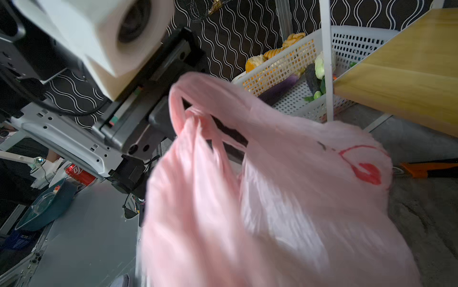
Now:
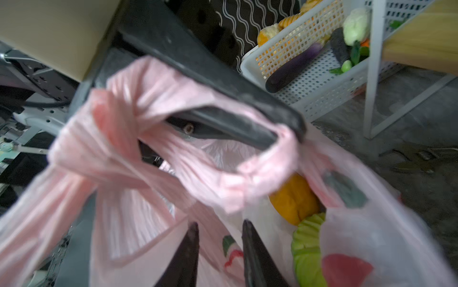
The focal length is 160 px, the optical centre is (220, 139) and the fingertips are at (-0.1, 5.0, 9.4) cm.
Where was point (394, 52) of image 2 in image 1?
[342, 90]
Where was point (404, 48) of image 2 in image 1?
[348, 88]
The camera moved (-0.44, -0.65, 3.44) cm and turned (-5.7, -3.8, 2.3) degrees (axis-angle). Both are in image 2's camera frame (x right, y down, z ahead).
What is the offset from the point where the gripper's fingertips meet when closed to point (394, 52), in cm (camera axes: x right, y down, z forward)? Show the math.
Same point in image 1: (342, 90)
Lens distortion: small
Without the rotation = (342, 90) rotated by (5.7, 3.8, -2.3) degrees = (362, 63)
Parallax in x = 362 - 394 = -32 px
Pixels from centre = 362 - 220 = 142 px
Depth = (focal length * move right - pixels from centre * move ahead) / parallax = (160 * (-0.44) - 142 * 3.44) / (-32) = (-70.4 - 488.48) / (-32) = -558.88 / (-32) = 17.5 cm
Right of the camera ~ 19.1 cm
Down from the camera ~ -9.0 cm
Offset = (right, down, depth) - fingertips = (19.1, -9.0, 17.5) - (-0.1, 5.0, 9.4) = (19.2, -14.0, 8.1) cm
Between the fingers? no
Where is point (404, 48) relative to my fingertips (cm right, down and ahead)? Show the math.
Same point in image 1: (348, 88)
Lens distortion: small
Without the rotation = (348, 88) rotated by (5.7, 3.8, -2.3) degrees = (370, 60)
Parallax in x = 370 - 404 = -34 px
Pixels from centre = 370 - 220 = 150 px
Depth = (focal length * move right - pixels from centre * move ahead) / parallax = (160 * (-0.44) - 150 * 3.44) / (-34) = (-70.4 - 516) / (-34) = -586.4 / (-34) = 17.2 cm
Right of the camera ~ 19.9 cm
Down from the camera ~ -9.1 cm
Offset = (right, down, depth) - fingertips = (19.9, -9.1, 17.2) - (-0.1, 5.0, 9.4) = (20.0, -14.1, 7.8) cm
Between the fingers? no
